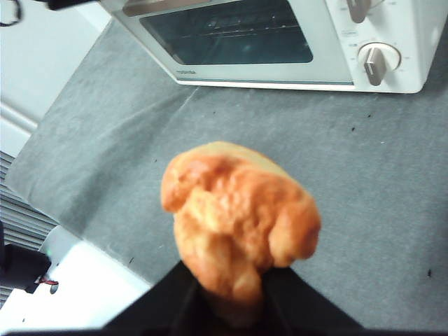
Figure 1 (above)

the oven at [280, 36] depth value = 33.6 centimeters
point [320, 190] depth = 34.2 centimeters
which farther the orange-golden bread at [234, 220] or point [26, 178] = Point [26, 178]
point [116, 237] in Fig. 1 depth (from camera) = 47.0 centimeters
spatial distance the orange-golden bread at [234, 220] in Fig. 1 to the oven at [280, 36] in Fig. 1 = 30.1 centimeters
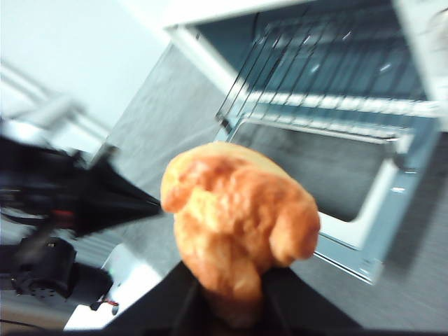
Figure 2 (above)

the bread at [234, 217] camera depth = 8.3 centimeters
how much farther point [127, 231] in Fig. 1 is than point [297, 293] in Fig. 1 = 38.5 centimeters
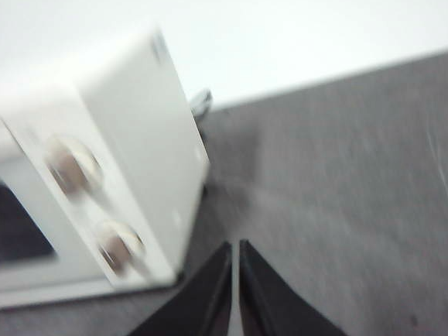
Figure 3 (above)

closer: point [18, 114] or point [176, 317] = Point [176, 317]
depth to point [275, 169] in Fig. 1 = 9.7 centimeters
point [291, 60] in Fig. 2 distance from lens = 48.3 centimeters
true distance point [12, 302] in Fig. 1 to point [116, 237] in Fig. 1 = 23.2 centimeters
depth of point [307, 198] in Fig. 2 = 9.2 centimeters
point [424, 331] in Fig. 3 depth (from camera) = 23.7 centimeters
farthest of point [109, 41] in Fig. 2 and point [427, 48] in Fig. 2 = Point [109, 41] in Fig. 2
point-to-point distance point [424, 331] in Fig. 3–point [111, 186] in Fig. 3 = 24.6 centimeters
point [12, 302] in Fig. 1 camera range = 52.1 centimeters
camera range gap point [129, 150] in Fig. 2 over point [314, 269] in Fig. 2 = 40.4 centimeters
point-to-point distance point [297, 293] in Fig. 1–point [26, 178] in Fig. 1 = 78.1 centimeters
